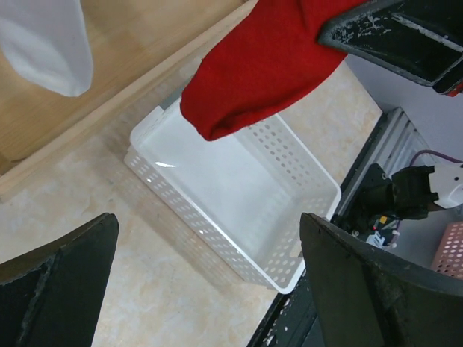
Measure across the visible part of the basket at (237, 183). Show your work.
Real span ≈ 21.5 cm
Edges: (193, 229), (291, 129)
Apparent span = √((291 − 193)² + (229 − 129)²) = 140 px
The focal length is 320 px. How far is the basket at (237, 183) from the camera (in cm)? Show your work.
Distance = focal length × real span ÷ apparent span = 320 × 21.5 ÷ 140 = 49.1 cm
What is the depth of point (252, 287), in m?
0.504
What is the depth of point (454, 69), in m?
0.177
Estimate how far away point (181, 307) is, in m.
0.445
